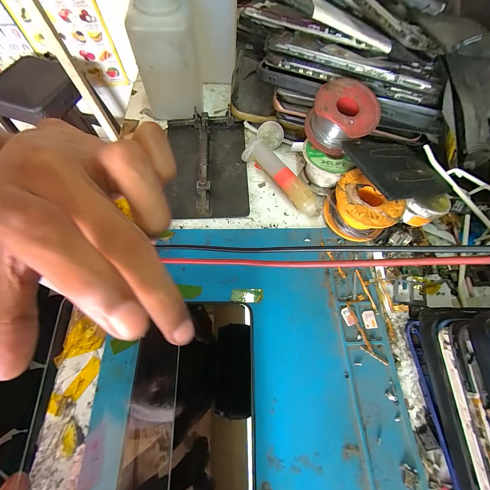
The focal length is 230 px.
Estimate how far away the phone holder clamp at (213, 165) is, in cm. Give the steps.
Edges: (206, 113), (206, 218)
Real size ≈ 10.0 cm
Size in pixels = 218 − 113 = 105 px
Depth = focal length × real size / size in pixels = 230 × 10.0 / 105 = 21.9 cm
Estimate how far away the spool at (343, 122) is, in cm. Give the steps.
Edges: (307, 139), (371, 90)
Real size ≈ 6.7 cm
Size in pixels = √((371 − 307)² + (139 − 90)²) = 81 px
Depth = focal length × real size / size in pixels = 230 × 6.7 / 81 = 19.0 cm
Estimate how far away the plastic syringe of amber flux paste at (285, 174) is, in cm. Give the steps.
Edges: (247, 146), (320, 212)
Real size ≈ 8.9 cm
Size in pixels = √((320 − 247)² + (212 − 146)²) = 98 px
Depth = focal length × real size / size in pixels = 230 × 8.9 / 98 = 20.9 cm
